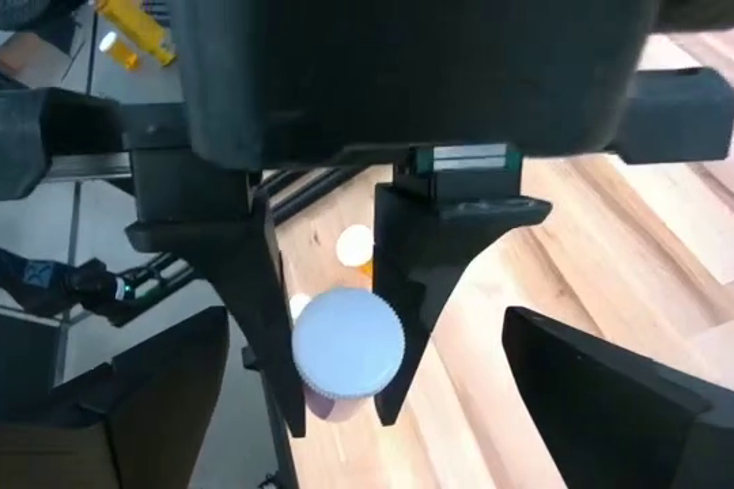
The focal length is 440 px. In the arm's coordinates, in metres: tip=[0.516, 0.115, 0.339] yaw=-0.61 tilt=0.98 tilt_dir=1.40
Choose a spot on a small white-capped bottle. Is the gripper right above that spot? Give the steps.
Small white-capped bottle: at (347, 344)
Where the gripper would land: (370, 323)
Offset right in the picture ≈ -0.005 m
Offset up in the picture ≈ -0.006 m
Picture right, in the arm's axes = (cos(yaw), sin(yaw)) = (cos(-0.61), sin(-0.61)) = (0.820, -0.573)
Picture up, in the arm's axes = (-sin(yaw), cos(yaw)) = (0.573, 0.820)
Move = offset right × picture right + offset up × picture up = -0.005 × (0.820, -0.573) + (-0.006) × (0.573, 0.820) = (-0.008, -0.002) m
Goal = tip + move = (0.516, 0.115) + (-0.008, -0.002) = (0.508, 0.113) m
Distance to move = √((-0.008)² + (-0.002)²) = 0.008 m
Lined up (within 0.02 m)? 0.008 < 0.02, so yes
